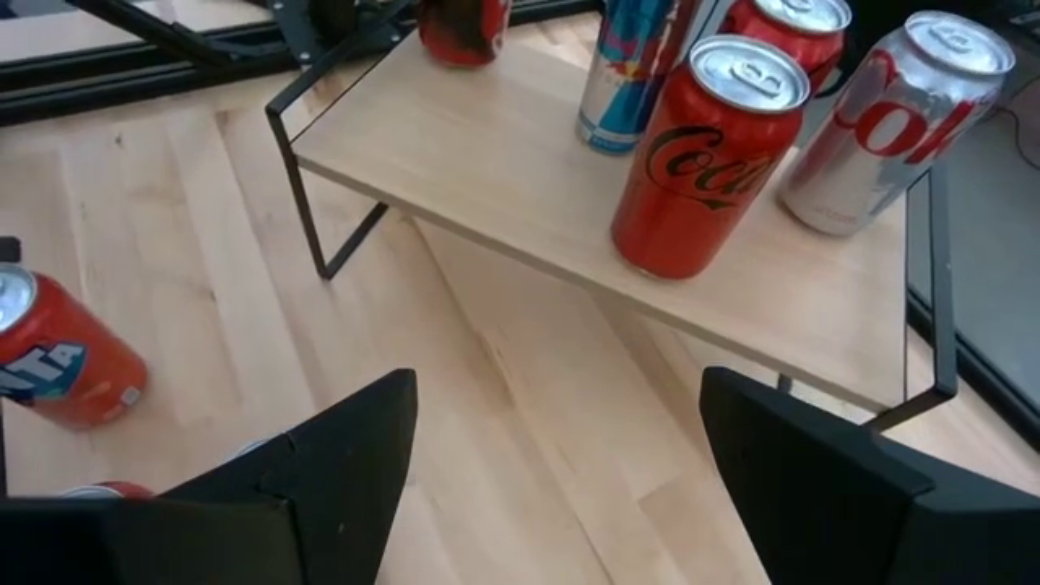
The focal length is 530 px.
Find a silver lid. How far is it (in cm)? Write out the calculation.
Location: (741, 67)
Endpoints: (689, 54), (807, 94)
Apparent size = sqrt((807 - 689)^2 + (94 - 54)^2) = 125 px
True size ≈ 5.6 cm
Depth = focal length * true size / apparent size = 530 * 5.6 / 125 = 23.7 cm
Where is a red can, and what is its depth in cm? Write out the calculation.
Location: (73, 372)
Endpoints: (30, 407), (82, 306)
Apparent size = sqrt((82 - 30)^2 + (407 - 306)^2) = 114 px
True size ≈ 6.9 cm
Depth = focal length * true size / apparent size = 530 * 6.9 / 114 = 32.1 cm
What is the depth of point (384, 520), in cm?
8.8
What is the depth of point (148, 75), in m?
0.561
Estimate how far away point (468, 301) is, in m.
0.467
